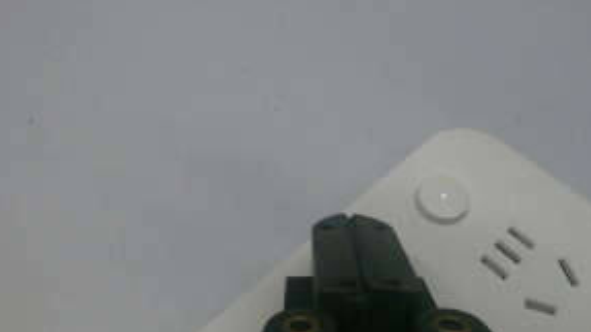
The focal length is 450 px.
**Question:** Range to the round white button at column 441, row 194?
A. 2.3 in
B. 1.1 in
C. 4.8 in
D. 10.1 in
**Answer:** C

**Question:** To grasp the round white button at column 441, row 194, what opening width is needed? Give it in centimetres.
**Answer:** 1.4 cm

